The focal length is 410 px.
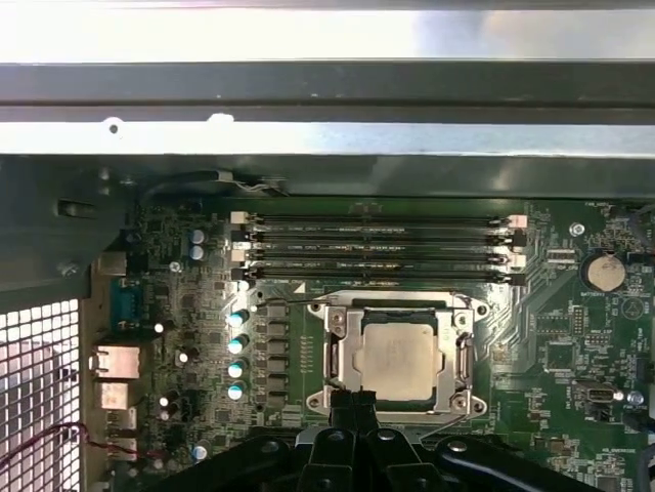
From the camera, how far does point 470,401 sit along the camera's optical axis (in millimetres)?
228

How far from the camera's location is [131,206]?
7.77 inches

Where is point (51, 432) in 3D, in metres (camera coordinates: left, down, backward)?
(0.125, 0.083, -0.183)

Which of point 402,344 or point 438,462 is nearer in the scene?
point 438,462

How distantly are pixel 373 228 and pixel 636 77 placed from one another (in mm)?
156

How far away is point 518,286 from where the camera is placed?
0.229 metres

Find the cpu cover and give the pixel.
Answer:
(345, 355)

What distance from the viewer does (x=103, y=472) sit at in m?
0.221

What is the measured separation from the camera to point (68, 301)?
0.195 metres

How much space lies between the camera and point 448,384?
0.738 feet

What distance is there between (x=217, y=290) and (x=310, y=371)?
71 millimetres

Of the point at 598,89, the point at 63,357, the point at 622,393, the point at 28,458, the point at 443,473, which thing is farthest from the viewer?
the point at 622,393

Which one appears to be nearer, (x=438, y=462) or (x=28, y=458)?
(x=438, y=462)

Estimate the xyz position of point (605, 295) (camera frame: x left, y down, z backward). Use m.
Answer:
(-0.158, 0.025, -0.227)

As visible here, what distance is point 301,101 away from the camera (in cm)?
8.3

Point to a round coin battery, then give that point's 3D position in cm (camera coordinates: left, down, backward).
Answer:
[605, 271], at (-15.4, 1.1, -22.1)

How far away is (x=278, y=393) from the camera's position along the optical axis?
0.765 ft

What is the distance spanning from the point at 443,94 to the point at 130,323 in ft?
0.714

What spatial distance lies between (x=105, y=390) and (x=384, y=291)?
0.158m
